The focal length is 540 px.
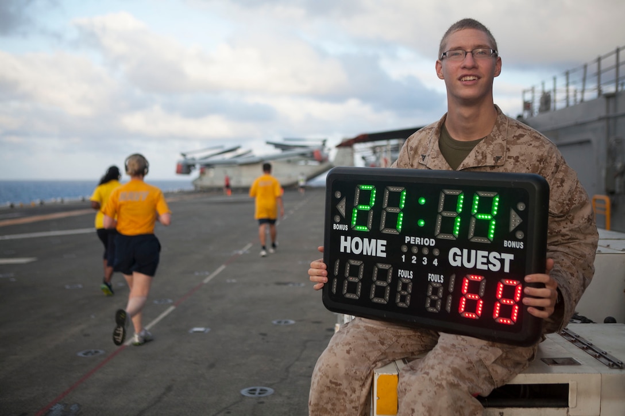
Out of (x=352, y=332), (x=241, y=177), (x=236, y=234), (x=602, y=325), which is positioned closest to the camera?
(x=352, y=332)

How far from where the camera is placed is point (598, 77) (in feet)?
53.6

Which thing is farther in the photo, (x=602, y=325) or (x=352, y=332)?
(x=602, y=325)

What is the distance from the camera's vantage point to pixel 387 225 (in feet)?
8.60

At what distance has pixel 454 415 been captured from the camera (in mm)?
2283

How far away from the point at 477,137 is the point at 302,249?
436 inches

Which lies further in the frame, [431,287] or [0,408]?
[0,408]

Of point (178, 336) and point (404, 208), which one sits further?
point (178, 336)

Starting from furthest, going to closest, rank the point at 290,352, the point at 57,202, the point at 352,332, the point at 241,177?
the point at 241,177
the point at 57,202
the point at 290,352
the point at 352,332

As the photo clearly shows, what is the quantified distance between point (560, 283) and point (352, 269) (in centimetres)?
97

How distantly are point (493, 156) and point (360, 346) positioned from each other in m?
1.17

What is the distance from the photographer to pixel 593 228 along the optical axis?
2656 mm

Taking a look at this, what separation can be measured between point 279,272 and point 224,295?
6.80ft

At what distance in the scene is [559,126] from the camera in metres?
20.0

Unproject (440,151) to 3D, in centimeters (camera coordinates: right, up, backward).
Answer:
(71, 31, -296)

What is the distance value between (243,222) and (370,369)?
1942 cm

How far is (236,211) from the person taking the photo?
28.4 m

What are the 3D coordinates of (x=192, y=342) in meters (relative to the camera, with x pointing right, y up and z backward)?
(-1.39, -1.55, -6.20)

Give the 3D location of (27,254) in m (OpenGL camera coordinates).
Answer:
(-7.28, -1.19, -13.70)

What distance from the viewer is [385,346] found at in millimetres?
2670

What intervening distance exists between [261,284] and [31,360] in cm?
435

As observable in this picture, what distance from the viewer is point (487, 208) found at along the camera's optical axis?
237cm

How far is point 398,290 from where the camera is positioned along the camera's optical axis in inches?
103
